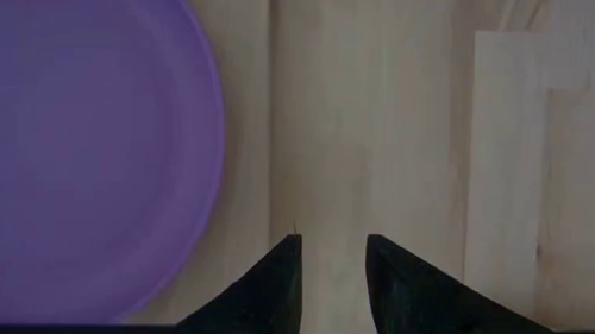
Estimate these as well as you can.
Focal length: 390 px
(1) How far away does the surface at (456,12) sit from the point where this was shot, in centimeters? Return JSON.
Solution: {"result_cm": 23.7}
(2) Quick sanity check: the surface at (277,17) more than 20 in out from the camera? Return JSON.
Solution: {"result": false}
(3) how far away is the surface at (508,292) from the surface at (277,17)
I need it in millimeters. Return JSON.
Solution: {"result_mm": 225}
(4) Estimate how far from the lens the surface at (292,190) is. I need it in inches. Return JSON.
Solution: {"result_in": 9.3}
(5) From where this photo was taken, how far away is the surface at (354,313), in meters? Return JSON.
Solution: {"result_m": 0.238}
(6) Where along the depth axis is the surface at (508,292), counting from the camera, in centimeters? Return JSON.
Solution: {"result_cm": 23.9}
